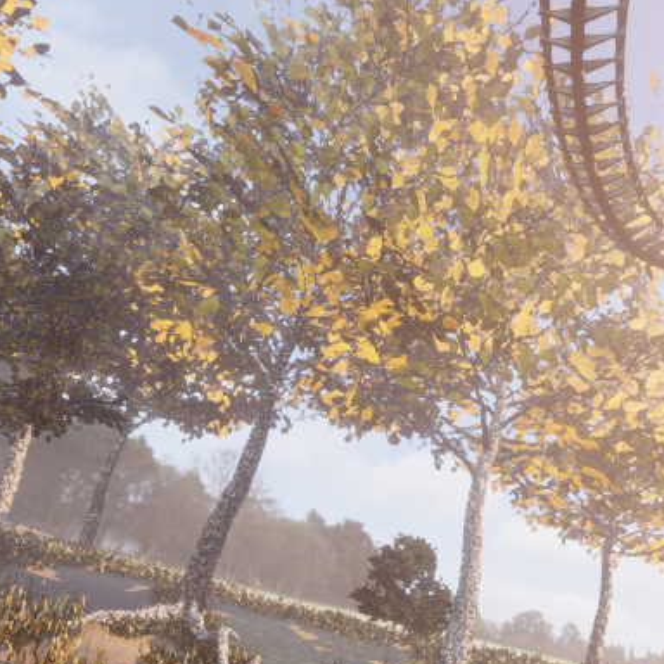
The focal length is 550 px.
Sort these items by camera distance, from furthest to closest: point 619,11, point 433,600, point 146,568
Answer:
point 146,568, point 433,600, point 619,11

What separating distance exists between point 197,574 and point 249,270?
940 inches

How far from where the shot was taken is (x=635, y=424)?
28373 millimetres

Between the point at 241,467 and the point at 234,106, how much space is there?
18121 mm

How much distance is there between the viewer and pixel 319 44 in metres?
33.8

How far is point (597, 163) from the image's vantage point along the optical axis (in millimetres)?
20975

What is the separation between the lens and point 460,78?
36.7 metres

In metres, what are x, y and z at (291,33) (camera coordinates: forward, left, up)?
(31.80, 2.12, 15.97)

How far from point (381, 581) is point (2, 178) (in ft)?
87.6

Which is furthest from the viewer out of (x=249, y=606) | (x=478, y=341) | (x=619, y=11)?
(x=249, y=606)

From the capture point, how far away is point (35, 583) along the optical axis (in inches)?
1095

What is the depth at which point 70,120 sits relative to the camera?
2047 inches

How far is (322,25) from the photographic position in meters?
35.1

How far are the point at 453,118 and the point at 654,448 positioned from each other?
2362 centimetres

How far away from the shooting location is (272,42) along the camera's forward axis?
33.1m

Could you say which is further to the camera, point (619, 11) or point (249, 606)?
point (249, 606)

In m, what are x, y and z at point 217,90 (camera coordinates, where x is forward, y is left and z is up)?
(22.60, 4.41, 9.21)

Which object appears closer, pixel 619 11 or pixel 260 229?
pixel 619 11

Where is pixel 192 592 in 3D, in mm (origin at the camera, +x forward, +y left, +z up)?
(26942, 6981, -13196)

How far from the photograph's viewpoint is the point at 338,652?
2743cm

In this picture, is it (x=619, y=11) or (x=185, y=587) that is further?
(x=185, y=587)

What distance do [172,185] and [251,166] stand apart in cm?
592

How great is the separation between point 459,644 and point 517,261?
17.3 m
